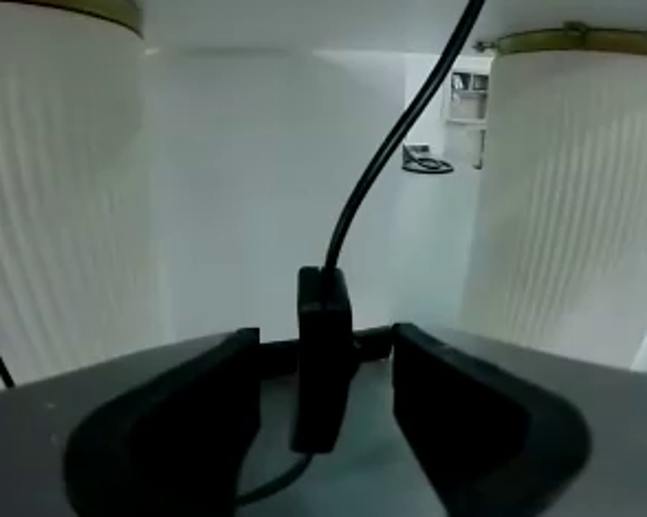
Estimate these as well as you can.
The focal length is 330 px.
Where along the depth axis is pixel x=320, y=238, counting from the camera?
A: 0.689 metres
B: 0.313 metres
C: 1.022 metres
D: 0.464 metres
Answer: A
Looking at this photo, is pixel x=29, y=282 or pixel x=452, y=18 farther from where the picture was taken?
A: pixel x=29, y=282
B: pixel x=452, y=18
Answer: B
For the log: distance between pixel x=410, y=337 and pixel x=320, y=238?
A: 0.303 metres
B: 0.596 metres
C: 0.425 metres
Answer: B
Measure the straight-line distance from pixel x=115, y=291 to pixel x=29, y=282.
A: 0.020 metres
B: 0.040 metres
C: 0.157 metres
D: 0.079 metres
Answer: D
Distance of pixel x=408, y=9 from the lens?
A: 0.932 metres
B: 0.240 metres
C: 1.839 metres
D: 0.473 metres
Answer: B
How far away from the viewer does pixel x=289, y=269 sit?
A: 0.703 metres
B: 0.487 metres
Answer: A
